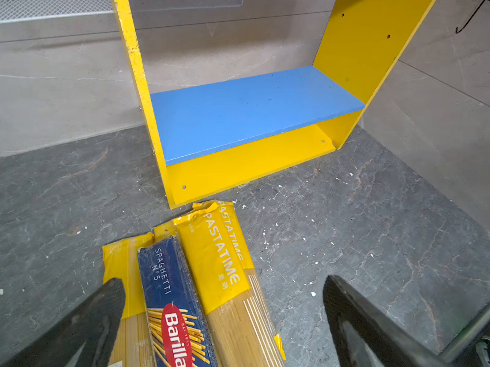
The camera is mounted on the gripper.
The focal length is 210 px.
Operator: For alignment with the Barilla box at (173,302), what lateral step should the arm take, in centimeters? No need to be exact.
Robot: Approximately 7 centimeters left.
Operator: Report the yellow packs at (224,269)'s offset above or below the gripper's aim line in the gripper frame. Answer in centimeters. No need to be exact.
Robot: You'd move 19 centimeters down.
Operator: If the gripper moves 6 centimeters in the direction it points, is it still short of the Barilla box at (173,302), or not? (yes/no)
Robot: Yes
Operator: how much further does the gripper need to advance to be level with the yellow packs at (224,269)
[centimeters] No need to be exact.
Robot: I'd say 17 centimeters.
